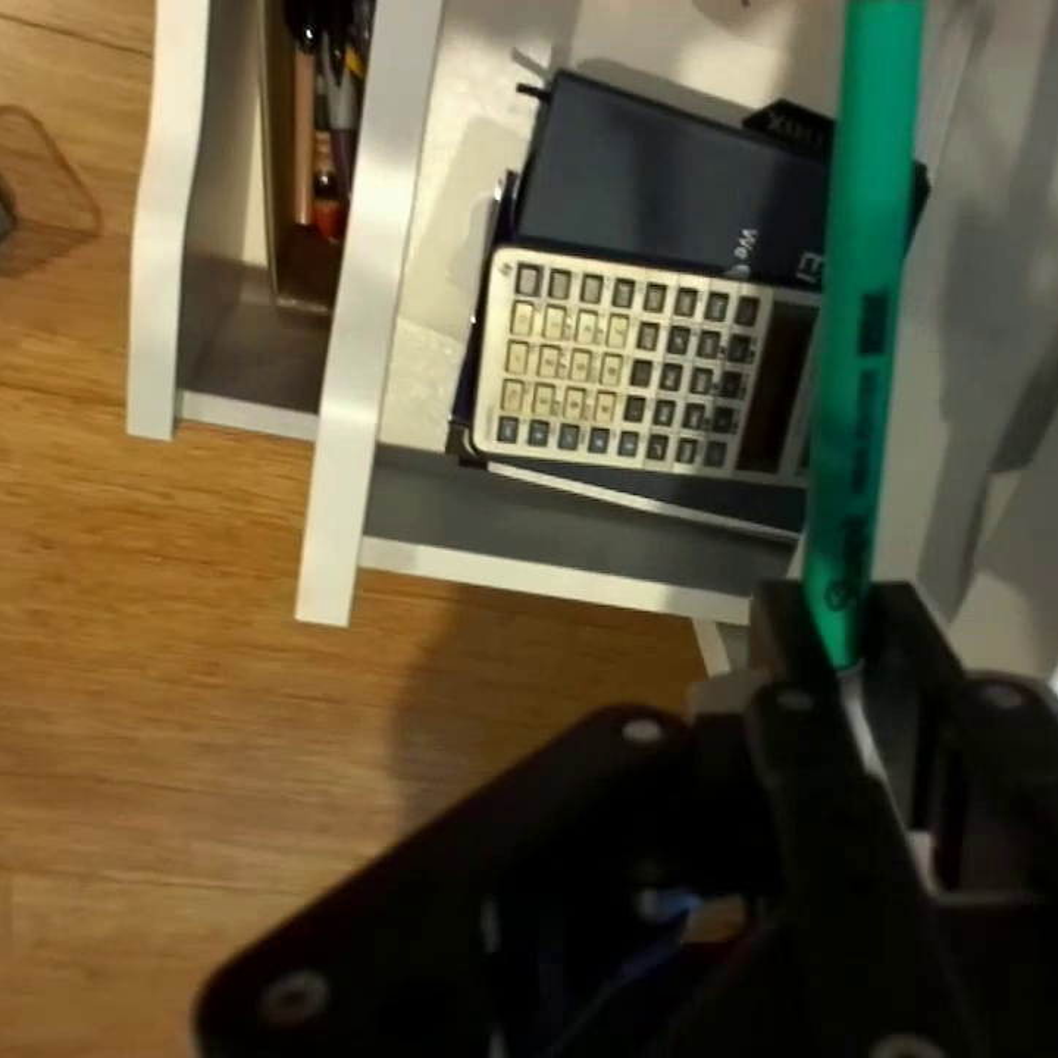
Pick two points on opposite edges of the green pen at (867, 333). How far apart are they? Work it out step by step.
Physical span ≈ 1.0 cm
Edge pixels: (817, 329), (896, 336)
Span in the image = √((896 − 817)² + (336 − 329)²) = 79 px
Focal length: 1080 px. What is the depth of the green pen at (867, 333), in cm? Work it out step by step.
Distance = focal length × physical span / span in the image = 1080 × 1.0 / 79 = 13.7 cm
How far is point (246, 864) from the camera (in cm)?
114.5
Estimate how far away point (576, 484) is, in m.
0.386
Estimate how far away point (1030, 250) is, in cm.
23.3
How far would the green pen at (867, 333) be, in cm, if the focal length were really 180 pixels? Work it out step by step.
Distance = focal length × physical span / span in the image = 180 × 1.0 / 79 = 2.3 cm
